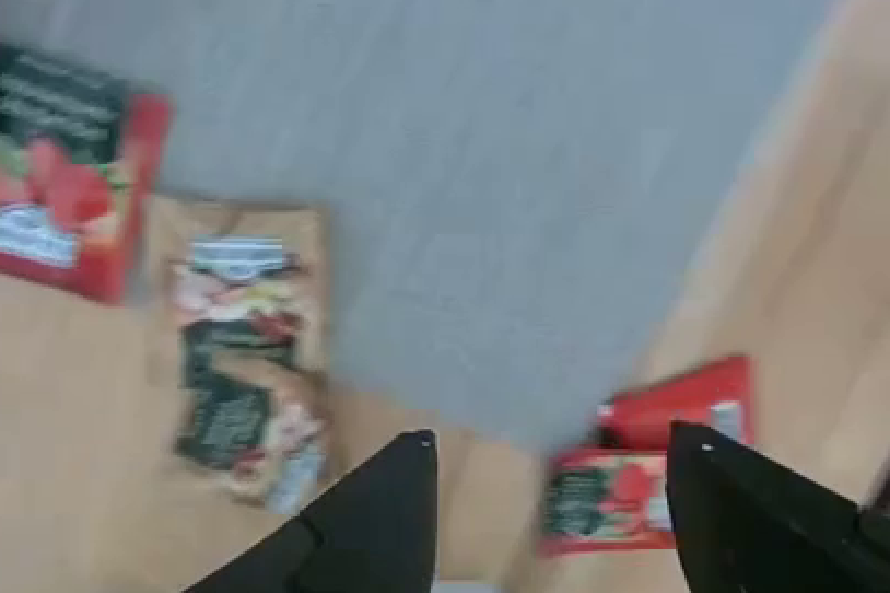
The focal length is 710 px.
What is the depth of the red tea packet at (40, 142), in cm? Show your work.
Physical size: about 7.6 cm
Edge pixels: (5, 275), (62, 61)
Size in the image = sqrt((62 - 5)^2 + (275 - 61)^2) = 221 px
Distance = focal length * physical size / size in the image = 710 * 7.6 / 221 = 24.4 cm
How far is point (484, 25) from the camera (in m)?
0.253
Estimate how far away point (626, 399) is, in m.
0.323
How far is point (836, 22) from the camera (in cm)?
28.1
